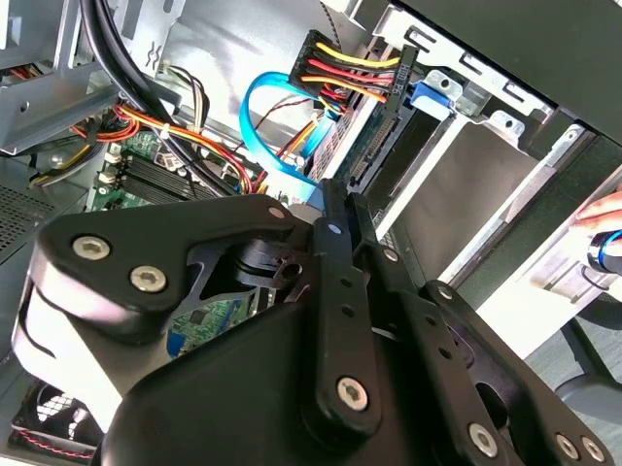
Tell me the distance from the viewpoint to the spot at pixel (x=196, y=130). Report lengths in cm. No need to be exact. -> Its depth is about 26 cm.
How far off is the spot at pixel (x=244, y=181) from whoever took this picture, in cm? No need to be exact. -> About 27 cm from the camera.
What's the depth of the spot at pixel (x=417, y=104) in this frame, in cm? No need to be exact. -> The camera is 16 cm from the spot at pixel (x=417, y=104).
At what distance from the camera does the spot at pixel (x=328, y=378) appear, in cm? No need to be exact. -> I'd estimate 6 cm.
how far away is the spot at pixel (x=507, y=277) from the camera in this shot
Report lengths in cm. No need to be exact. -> Its depth is about 19 cm.
